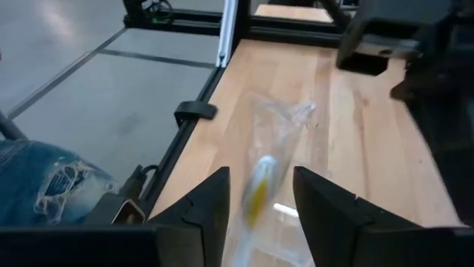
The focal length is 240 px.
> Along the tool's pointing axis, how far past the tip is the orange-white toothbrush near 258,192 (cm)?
13.6 cm more.
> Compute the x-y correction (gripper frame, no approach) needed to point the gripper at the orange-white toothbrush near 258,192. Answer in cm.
You'd move 1.3 cm right and 10.1 cm down.
